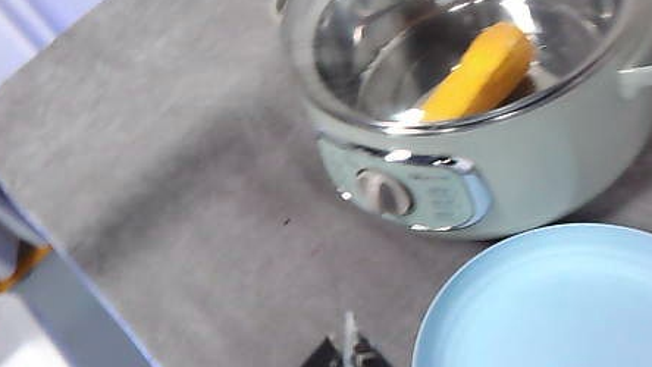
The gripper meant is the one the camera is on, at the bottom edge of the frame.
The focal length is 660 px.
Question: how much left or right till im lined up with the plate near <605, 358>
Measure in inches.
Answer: 6.2 inches right.

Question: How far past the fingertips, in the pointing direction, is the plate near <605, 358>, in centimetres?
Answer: About 23.1 centimetres.

